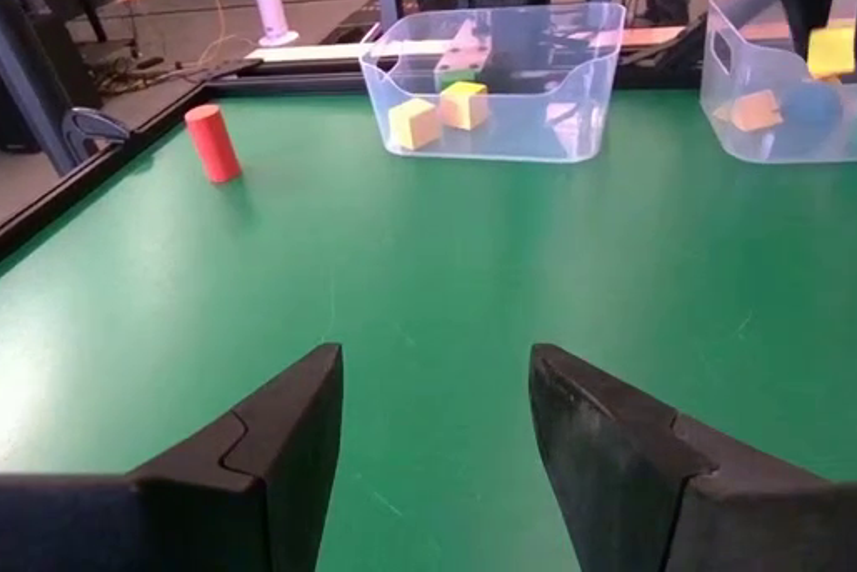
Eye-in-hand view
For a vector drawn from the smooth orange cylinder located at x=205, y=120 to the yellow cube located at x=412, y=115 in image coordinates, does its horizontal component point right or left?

right

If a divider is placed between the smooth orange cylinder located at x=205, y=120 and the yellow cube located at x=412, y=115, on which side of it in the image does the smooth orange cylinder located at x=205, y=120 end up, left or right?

left

